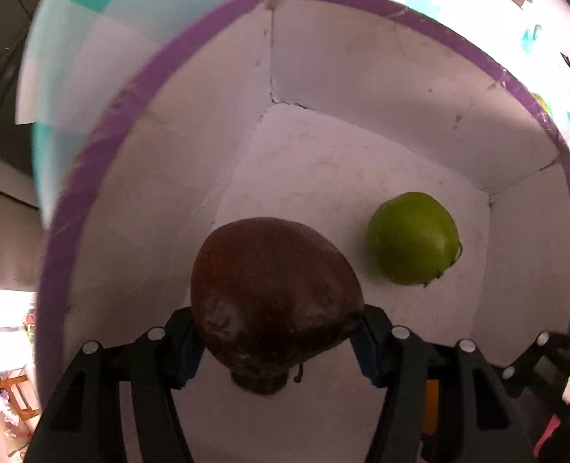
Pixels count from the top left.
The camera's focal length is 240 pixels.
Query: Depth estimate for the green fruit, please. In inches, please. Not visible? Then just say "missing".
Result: around 4.3 inches
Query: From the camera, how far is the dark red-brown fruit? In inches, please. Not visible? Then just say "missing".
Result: around 2.8 inches
